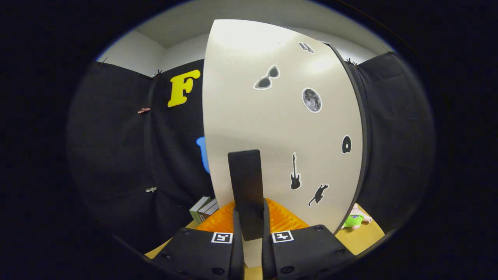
The camera sees the surface at (153, 105) at a depth of 79 cm.
Seen from the camera, the surface at (176, 68) lies at a depth of 77 cm.
The segment joining the surface at (208, 189) and the surface at (176, 68) has a length of 119 cm.
The surface at (183, 95) sits 78 cm from the camera.
The surface at (208, 189) lies at roughly 80 cm from the camera.
The actual distance between the surface at (165, 164) and the surface at (166, 160) is close to 4 cm.
From the lens, the surface at (203, 217) is about 44 cm away.
From the viewpoint of this photo, the surface at (165, 164) is 81 cm away.
